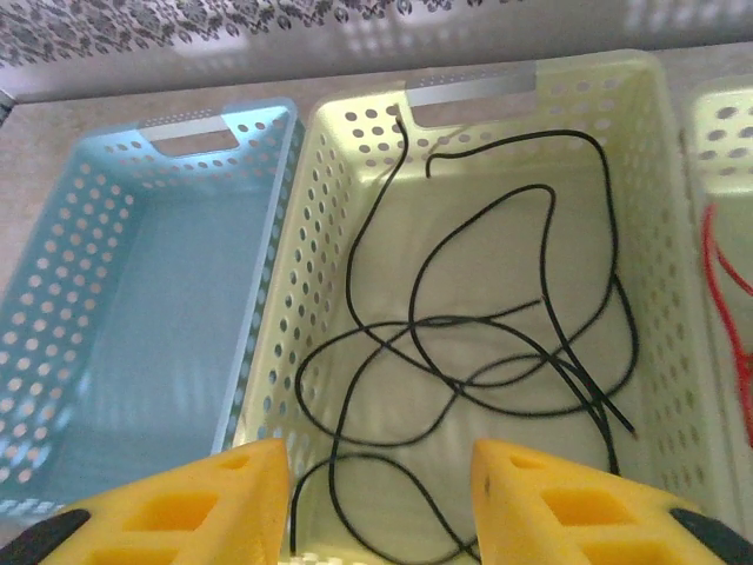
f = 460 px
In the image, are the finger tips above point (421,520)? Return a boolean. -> True.
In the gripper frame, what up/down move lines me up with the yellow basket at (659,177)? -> 2.1 centimeters up.
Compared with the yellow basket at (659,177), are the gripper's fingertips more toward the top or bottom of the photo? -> Bottom.
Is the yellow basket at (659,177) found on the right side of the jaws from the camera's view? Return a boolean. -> True
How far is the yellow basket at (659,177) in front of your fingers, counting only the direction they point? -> About 16.5 centimeters.
